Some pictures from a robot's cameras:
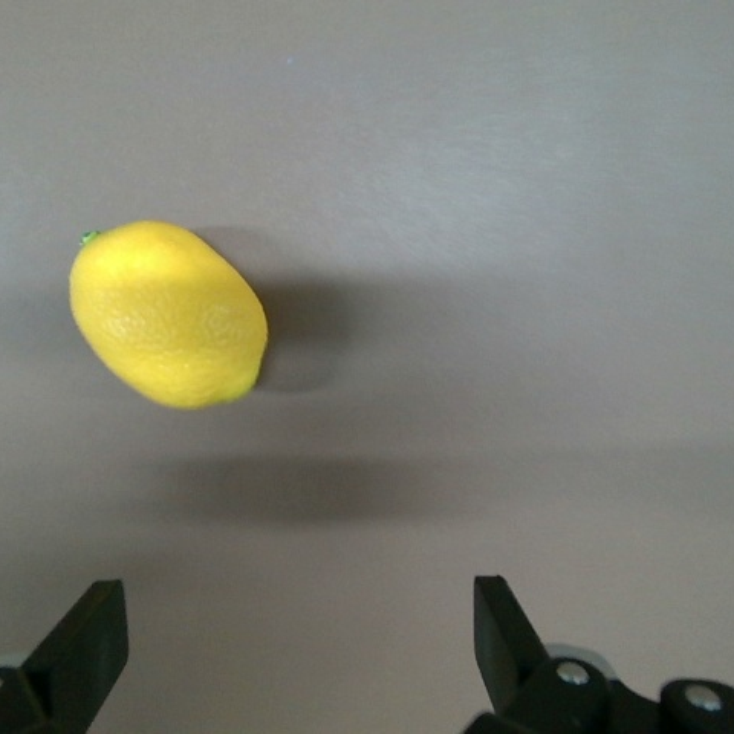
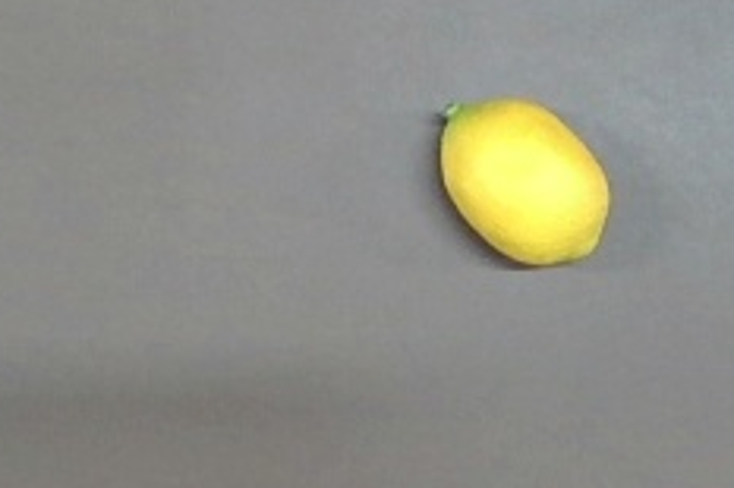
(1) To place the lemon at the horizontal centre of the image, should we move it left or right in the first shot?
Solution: right
